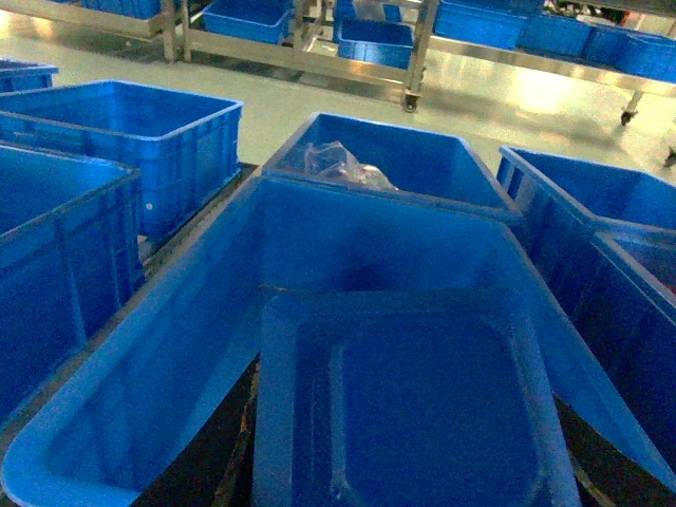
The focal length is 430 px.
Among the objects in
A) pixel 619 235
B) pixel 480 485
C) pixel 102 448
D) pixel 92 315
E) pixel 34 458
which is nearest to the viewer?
pixel 480 485

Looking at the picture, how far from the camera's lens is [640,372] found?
441 mm

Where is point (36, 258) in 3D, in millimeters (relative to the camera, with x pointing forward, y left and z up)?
(360, 265, 3)

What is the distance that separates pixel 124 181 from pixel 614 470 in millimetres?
504

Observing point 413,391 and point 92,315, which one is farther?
point 92,315

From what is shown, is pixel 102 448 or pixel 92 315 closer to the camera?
pixel 102 448

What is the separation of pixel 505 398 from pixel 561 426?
0.010 metres

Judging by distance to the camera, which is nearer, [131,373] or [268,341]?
[268,341]

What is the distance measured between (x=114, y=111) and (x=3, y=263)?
773mm

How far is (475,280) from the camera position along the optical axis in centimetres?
54.3

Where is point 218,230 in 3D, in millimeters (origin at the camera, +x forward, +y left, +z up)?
(389, 118, 29)

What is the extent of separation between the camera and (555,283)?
0.648 metres

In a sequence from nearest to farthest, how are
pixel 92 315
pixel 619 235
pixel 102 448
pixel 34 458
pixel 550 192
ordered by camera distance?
pixel 34 458 → pixel 102 448 → pixel 92 315 → pixel 619 235 → pixel 550 192

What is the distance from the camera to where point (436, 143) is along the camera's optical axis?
954 millimetres

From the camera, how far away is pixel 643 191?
3.093ft

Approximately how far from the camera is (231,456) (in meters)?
0.061

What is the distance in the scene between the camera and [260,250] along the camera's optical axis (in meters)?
0.563

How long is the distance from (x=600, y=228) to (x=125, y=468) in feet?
1.894

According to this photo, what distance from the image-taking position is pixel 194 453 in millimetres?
62

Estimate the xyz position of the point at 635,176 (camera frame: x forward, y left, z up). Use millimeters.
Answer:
(960, -652, 194)

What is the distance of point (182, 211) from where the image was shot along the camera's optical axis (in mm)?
722

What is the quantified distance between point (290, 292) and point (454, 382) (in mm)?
542

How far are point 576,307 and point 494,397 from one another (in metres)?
0.587
